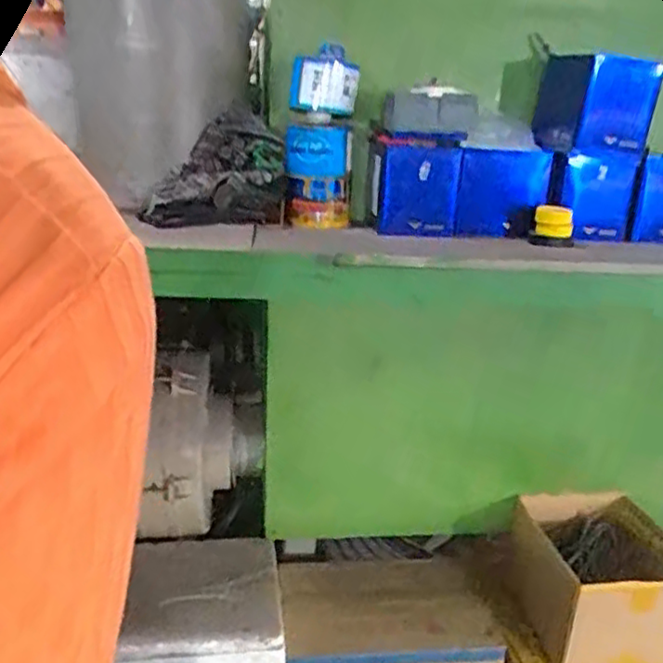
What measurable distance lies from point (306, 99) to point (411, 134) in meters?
0.169

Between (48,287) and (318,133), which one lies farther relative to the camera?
(318,133)

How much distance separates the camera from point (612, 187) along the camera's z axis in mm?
1338

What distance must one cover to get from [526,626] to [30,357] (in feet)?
4.756

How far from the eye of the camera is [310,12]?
1010 millimetres

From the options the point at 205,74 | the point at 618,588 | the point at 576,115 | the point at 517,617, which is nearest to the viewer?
the point at 576,115

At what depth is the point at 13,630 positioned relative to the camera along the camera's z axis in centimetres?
15.7

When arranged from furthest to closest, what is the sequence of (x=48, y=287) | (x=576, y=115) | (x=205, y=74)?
1. (x=205, y=74)
2. (x=576, y=115)
3. (x=48, y=287)

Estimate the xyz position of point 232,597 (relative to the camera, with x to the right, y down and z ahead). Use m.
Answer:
(-0.180, 0.484, 1.232)

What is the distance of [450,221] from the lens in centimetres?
107.0

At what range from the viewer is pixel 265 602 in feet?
4.077

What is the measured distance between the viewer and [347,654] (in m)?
1.230

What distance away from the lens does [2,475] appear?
13.9 cm

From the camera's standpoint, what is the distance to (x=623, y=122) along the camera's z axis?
1.068 metres

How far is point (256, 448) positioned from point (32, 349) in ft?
4.402

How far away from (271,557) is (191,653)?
318mm

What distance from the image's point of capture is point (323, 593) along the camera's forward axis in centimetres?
140.3

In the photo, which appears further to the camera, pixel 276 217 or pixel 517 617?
pixel 517 617

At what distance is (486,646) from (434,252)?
0.779 m

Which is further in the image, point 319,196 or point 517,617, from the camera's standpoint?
point 517,617

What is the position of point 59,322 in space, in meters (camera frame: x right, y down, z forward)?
(-0.055, -0.002, 0.137)

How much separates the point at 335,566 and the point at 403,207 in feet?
2.672

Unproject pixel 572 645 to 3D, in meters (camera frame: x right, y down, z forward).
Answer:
(0.454, 0.593, 1.278)
